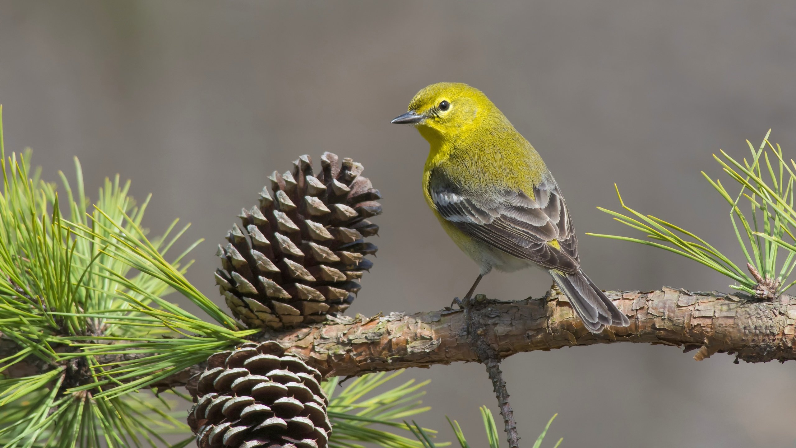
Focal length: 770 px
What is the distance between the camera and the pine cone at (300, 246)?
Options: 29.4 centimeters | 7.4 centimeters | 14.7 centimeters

29.4 centimeters

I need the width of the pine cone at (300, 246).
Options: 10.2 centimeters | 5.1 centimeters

5.1 centimeters

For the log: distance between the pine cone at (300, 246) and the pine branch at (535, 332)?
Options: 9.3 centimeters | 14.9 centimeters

9.3 centimeters

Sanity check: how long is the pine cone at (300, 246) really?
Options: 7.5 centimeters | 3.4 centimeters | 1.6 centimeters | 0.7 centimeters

7.5 centimeters

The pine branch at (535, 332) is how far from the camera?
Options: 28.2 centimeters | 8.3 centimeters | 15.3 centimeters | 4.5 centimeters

28.2 centimeters

